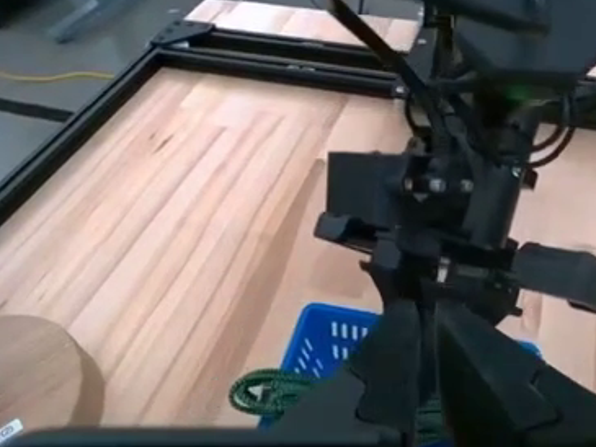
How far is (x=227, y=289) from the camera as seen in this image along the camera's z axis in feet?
1.456

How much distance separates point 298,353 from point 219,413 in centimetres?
7.8

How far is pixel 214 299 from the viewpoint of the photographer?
0.439 metres

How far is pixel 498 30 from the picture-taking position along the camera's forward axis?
20.0 cm

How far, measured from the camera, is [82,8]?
2921mm

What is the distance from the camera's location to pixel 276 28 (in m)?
0.729

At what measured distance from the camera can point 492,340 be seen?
80 mm

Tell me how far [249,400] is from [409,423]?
251 mm

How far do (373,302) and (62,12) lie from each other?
3.140 m

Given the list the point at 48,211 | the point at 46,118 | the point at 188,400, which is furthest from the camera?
the point at 46,118

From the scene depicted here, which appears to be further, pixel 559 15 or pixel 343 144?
pixel 343 144

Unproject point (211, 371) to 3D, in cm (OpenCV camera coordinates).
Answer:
(-6.1, 10.7, 39.4)

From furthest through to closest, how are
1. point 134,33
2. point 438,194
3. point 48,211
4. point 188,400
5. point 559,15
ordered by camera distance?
point 134,33, point 48,211, point 188,400, point 438,194, point 559,15

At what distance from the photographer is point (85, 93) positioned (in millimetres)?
2441

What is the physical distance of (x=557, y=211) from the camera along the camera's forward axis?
0.454 m

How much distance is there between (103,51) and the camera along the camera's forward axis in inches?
105.73

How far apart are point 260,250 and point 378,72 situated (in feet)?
0.910

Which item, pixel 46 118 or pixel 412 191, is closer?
pixel 412 191

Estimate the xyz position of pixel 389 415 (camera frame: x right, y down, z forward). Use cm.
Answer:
(1.1, 2.2, 6.0)

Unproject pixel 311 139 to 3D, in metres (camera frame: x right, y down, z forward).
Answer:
(0.016, -0.089, 0.567)

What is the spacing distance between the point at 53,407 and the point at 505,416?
357 mm

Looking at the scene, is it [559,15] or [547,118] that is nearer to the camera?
[559,15]

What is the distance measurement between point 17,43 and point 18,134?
2.627ft
